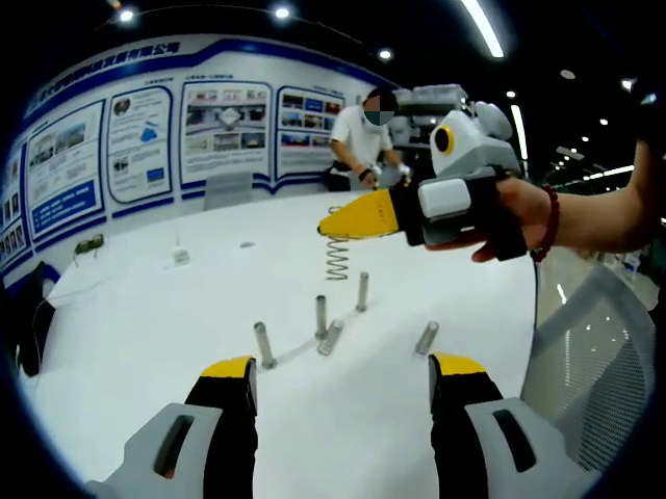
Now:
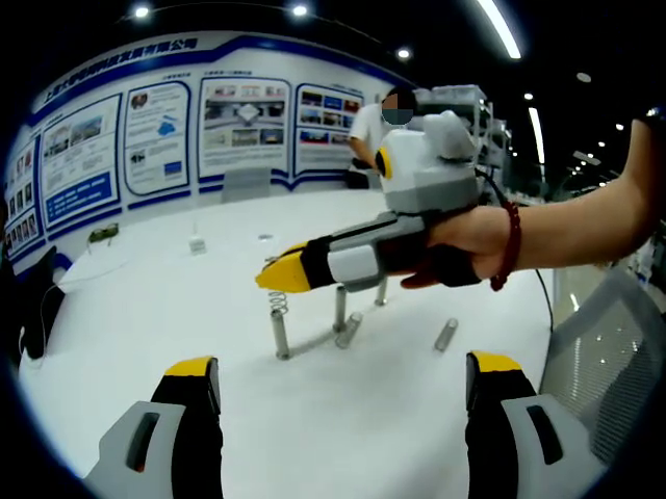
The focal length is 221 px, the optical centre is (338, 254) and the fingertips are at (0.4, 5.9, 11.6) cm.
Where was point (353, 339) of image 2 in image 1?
[336, 346]
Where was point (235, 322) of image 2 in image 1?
[222, 333]
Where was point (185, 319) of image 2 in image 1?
[175, 332]
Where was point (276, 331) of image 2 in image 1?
[260, 342]
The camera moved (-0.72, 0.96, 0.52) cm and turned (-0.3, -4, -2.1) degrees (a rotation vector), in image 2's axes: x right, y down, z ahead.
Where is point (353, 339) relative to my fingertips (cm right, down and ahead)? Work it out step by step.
Match in image 1: (336, 346)
Lens distortion: small
Without the rotation = (336, 346) rotated by (0.3, 4, 2.1) degrees = (348, 345)
Disparity in y = 345 - 339 = 6 px, too small to triangulate
Estimated depth ≈ 24.0 cm
Right of the camera ≈ 1.8 cm
Down from the camera ≈ 9.7 cm
From the fingertips = (right, down, depth) - fingertips = (1.8, 9.7, 24.0) - (0.4, 5.9, 11.6) = (1.4, 3.8, 12.4) cm
Would closing now pinch that exact spot? no
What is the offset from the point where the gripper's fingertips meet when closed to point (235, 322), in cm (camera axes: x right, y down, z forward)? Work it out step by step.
Match in image 1: (222, 333)
Lens distortion: too large to triangulate
Estimated depth ≈ 25.1 cm
Right of the camera ≈ -13.1 cm
Down from the camera ≈ 8.7 cm
From the fingertips = (right, down, depth) - fingertips = (-13.1, 8.7, 25.1) - (0.4, 5.9, 11.6) = (-13.5, 2.8, 13.5) cm
Would closing now pinch that exact spot? no
